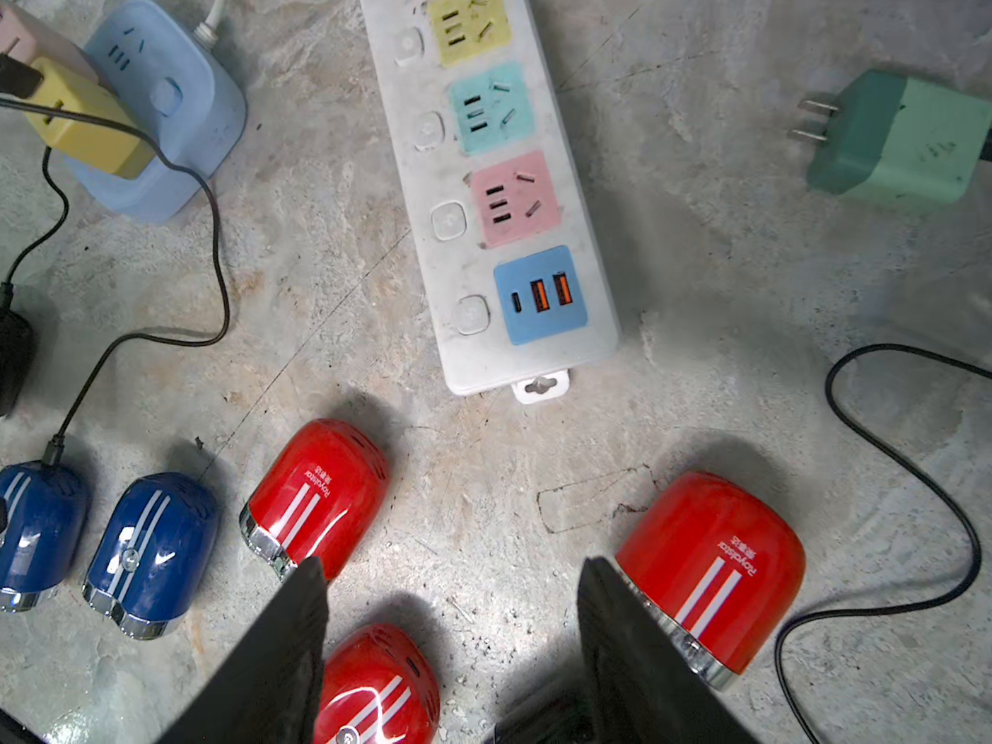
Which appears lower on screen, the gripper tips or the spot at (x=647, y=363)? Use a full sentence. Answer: The gripper tips are lower in the photo.
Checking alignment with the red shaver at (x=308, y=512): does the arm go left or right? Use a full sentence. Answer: The side of the gripper that the red shaver at (x=308, y=512) is on is the left.
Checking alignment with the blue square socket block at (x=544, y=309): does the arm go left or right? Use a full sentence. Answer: The side of the gripper that the blue square socket block at (x=544, y=309) is on is the right.
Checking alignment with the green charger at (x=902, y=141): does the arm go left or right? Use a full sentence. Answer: The side of the gripper that the green charger at (x=902, y=141) is on is the right.
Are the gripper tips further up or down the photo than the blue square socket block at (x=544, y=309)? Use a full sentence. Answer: In the photo, the gripper tips appear further down.
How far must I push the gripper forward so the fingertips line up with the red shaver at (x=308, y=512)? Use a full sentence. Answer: The forward offset of the red shaver at (x=308, y=512) from the gripper's fingertips along the tool axis is 97 mm.
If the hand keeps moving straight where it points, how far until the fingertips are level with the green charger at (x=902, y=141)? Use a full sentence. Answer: The remaining forward travel before the fingers are even with the green charger at (x=902, y=141) is 133 mm.
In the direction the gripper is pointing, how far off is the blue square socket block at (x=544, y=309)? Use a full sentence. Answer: Ignoring sideways offset, the blue square socket block at (x=544, y=309) is ahead of the fingertips along the gripper's axis by 123 mm.
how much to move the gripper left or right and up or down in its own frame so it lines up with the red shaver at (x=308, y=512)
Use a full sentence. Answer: To center the red shaver at (x=308, y=512) on the tool axis, the gripper moves 65 mm left and 88 mm down.
